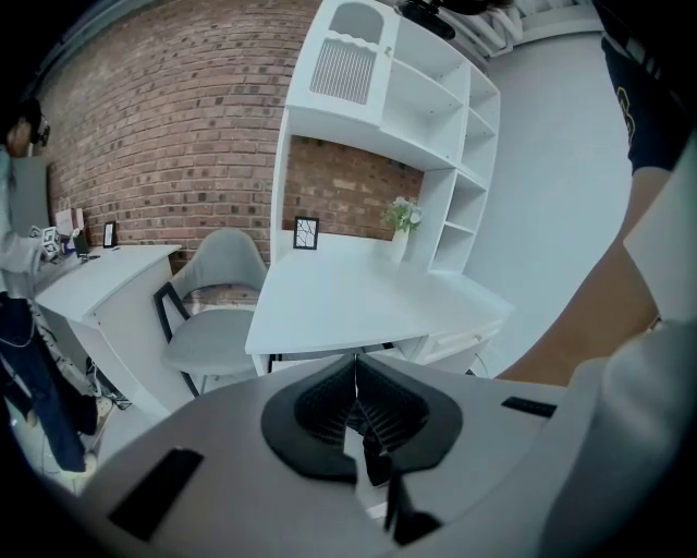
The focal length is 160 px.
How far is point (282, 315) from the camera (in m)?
0.317
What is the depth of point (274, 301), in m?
0.355
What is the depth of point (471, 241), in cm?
79.9
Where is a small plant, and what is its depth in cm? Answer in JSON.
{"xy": [403, 214], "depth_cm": 66.0}
